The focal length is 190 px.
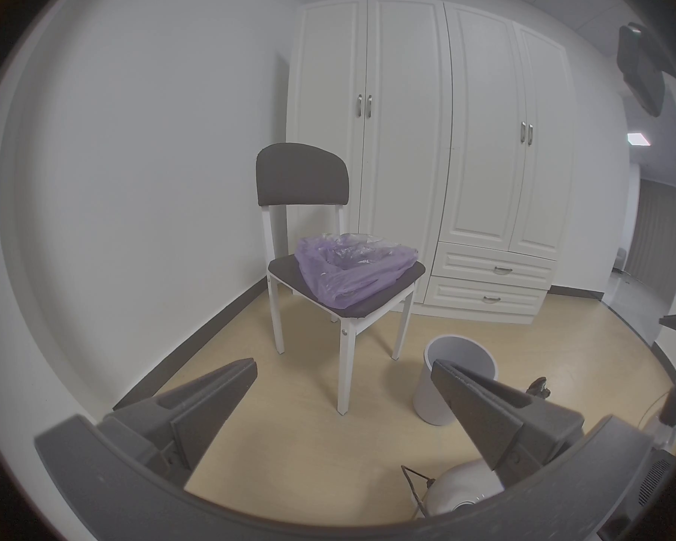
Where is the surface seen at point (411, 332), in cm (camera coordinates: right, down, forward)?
(37.8, 31.9, 93.4)

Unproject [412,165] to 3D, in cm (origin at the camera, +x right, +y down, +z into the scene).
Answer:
(33.7, -47.3, 77.6)

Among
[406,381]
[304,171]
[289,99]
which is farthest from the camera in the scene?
[289,99]

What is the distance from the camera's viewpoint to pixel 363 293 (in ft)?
1.141

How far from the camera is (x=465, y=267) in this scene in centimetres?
88.6

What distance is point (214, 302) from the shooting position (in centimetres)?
83.7

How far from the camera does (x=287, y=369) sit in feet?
2.319

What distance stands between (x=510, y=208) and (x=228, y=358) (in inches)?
58.16

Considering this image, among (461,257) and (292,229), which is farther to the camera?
(292,229)

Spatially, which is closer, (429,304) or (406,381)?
(406,381)

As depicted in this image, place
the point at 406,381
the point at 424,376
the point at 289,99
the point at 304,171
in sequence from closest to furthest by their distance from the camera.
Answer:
the point at 424,376 < the point at 304,171 < the point at 406,381 < the point at 289,99

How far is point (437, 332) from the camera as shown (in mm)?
918

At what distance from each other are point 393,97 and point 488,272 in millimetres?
980

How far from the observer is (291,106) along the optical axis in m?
0.778

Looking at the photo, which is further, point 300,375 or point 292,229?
point 292,229

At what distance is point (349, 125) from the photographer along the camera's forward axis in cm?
76.7

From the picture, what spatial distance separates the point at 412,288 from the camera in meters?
0.610

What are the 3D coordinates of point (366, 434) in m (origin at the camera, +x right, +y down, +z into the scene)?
(0.087, 0.503, 0.482)

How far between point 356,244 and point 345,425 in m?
0.581

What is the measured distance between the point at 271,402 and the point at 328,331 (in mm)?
435

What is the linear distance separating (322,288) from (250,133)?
1.045m

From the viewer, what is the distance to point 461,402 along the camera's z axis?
0.208 ft

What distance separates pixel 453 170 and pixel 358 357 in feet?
3.063
